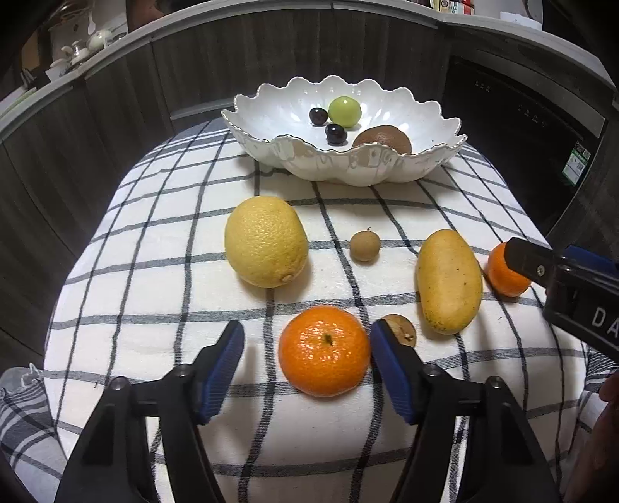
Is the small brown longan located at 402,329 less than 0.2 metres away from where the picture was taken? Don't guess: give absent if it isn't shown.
yes
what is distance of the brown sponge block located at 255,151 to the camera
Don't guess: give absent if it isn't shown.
absent
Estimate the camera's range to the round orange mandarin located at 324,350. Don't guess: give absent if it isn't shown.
0.101 metres
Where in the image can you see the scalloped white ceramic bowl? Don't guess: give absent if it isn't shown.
348,166
